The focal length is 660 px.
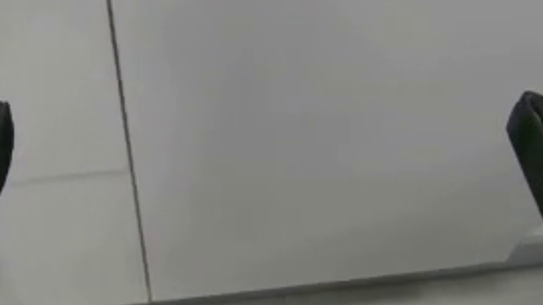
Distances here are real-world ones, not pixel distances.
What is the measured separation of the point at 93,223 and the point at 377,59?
10.54 inches

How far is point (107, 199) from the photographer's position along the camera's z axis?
1.716 feet

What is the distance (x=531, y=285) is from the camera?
0.809 metres

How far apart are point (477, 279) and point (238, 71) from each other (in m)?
0.498

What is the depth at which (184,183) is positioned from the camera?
52.6 centimetres

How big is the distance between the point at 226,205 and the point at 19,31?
234 mm

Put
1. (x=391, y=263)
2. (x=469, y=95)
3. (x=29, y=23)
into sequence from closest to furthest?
(x=29, y=23)
(x=469, y=95)
(x=391, y=263)

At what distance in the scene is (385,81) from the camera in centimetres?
48.5

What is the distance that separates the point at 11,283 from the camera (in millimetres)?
585

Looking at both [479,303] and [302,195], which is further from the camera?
[479,303]

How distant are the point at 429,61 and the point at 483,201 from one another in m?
0.201

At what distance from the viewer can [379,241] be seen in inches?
25.24

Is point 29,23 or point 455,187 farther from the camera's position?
point 455,187

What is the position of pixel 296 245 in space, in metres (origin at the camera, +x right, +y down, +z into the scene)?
(0.023, 0.088, 0.621)

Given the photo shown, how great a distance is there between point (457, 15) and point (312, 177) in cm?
17.6

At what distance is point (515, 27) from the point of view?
471mm

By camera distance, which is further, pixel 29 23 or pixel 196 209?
pixel 196 209

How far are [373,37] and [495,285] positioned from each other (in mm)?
472

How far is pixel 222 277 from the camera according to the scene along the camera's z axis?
2.097 feet

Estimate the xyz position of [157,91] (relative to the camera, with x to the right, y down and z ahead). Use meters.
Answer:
(-0.079, -0.042, 0.451)

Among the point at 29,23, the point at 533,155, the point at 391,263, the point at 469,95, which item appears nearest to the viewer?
the point at 533,155

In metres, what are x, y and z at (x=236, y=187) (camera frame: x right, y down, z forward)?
(-0.030, 0.029, 0.542)

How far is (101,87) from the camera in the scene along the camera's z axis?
17.30 inches
